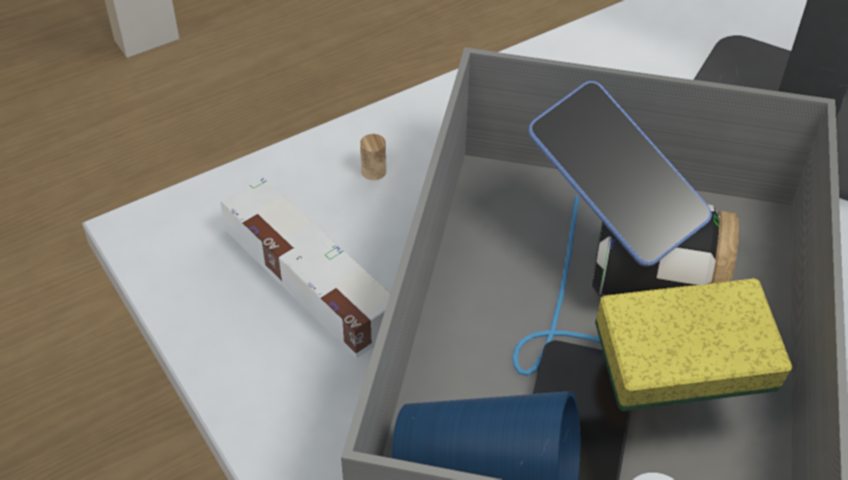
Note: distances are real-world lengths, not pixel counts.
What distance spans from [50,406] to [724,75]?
47.62 inches

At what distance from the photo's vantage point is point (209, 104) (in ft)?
7.505

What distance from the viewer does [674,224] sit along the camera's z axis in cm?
84.8

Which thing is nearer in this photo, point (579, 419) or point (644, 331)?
point (644, 331)

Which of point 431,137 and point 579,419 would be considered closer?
point 579,419

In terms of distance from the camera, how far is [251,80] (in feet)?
7.671

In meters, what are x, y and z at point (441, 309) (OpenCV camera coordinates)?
(0.014, 0.056, 0.906)

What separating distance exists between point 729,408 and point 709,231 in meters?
0.133

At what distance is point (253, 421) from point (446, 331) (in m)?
0.165

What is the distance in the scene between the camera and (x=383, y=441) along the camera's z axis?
80.8 centimetres

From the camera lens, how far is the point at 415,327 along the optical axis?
0.880 meters

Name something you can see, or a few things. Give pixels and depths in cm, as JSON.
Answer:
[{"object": "phone", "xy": [619, 173], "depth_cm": 86.0}, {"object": "sponge", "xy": [691, 344], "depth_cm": 75.8}]

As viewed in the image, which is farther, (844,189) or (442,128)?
(844,189)

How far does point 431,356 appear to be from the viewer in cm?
87.5

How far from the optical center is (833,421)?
0.716 m

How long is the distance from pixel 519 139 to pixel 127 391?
3.449ft

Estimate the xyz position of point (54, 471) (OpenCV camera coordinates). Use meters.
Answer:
(-0.562, 0.352, 1.725)

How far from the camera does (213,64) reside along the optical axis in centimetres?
237.1
